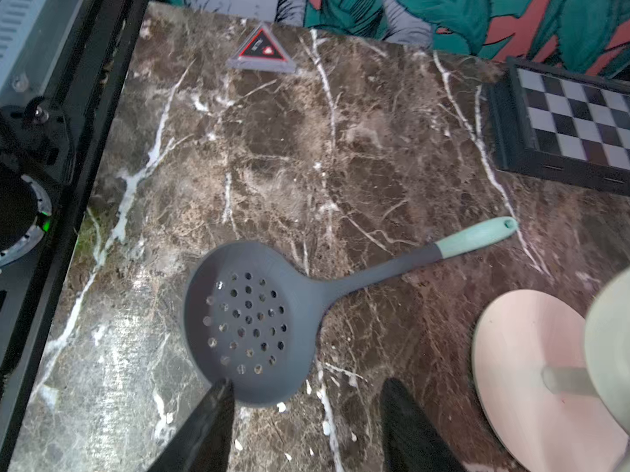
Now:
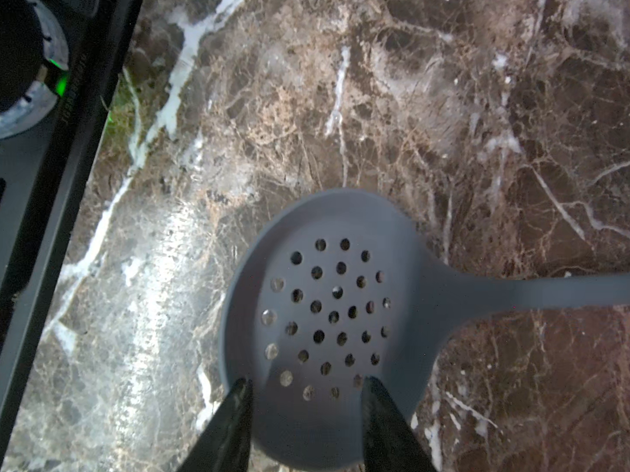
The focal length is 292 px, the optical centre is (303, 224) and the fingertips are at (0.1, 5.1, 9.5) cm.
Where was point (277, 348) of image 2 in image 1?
[216, 341]
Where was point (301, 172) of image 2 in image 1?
[210, 247]
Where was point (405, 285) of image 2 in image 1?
[289, 297]
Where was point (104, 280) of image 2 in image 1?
[78, 345]
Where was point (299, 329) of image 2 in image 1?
[230, 330]
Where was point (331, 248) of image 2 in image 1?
[239, 278]
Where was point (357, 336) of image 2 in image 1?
[266, 331]
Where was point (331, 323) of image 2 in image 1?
[248, 324]
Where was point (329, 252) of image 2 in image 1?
[239, 281]
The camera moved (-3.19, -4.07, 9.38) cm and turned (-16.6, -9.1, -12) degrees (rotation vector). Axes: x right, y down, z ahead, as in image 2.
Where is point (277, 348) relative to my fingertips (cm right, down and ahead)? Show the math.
Match in image 1: (216, 341)
Lens distortion: small
Without the rotation = (216, 341) rotated by (16.6, 9.1, 12) degrees = (256, 235)
Disparity in y = 235 - 348 = -113 px
Pixels from centre = 235 - 224 = 11 px
Depth = (focal length × move down - pixels from centre × move ahead) / disparity = (292 × (-4.07) - 11 × 9.38) / (-113) = (-1188.44 - 103.18) / (-113) = -1291.62 / (-113) = 11.4 cm
Right of the camera ≈ -1.0 cm
Down from the camera ≈ 4.5 cm
From the fingertips = (right, down, depth) - fingertips = (-1.0, 4.5, 11.4) - (0.1, 5.1, 9.5) = (-1.1, -0.6, 1.9) cm
Between the fingers? no
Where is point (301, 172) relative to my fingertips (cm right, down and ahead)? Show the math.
Match in image 1: (210, 247)
Lens distortion: small
Without the rotation = (210, 247) rotated by (16.6, 9.1, 12) degrees = (263, 148)
Disparity in x = 263 - 301 = -38 px
Pixels from centre = 263 - 303 = -40 px
Depth = (focal length × move right - pixels from centre × move ahead) / disparity = (292 × (-3.19) - (-40) × 9.38) / (-38) = (-931.48 - (-375.2)) / (-38) = -556.28 / (-38) = 14.6 cm
Right of the camera = (x - centre x) × depth / focal length = (301 - 303) × 14.6 / 292 = -0.1 cm
Down from the camera = (y - centre y) × depth / focal length = (172 - 224) × 14.6 / 292 = -2.6 cm
From the fingertips = (right, down, depth) - fingertips = (-0.1, -2.6, 14.6) - (0.1, 5.1, 9.5) = (-0.2, -7.7, 5.1) cm
Between the fingers? no
